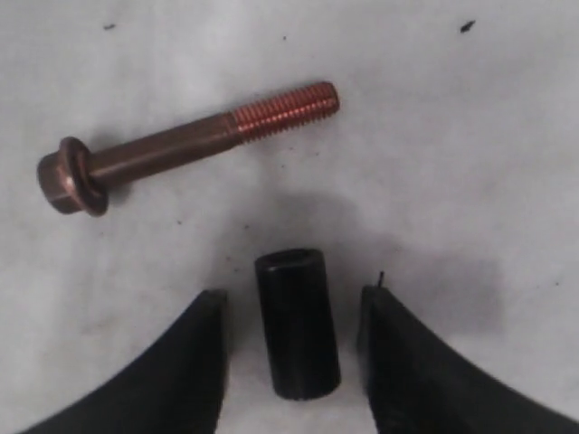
(1) A vertical line starts at the photo's centre and slides sideways. To reach a side edge without ever crossing the copper bolt at column 181, row 149, which way should it slide, right or left?
Solution: right
(2) Which of the image's two halves, left or right, should you print if you want the copper bolt at column 181, row 149 out of the print?
Solution: right
